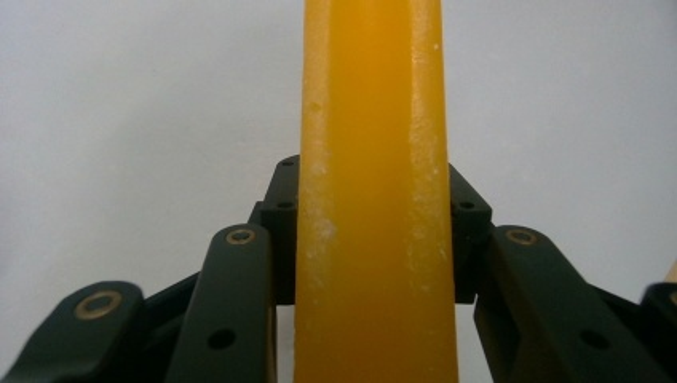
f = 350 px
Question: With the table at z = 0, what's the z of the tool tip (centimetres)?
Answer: The tips are 6.0 cm up.

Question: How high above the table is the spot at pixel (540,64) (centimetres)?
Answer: It's 0.0 cm up.

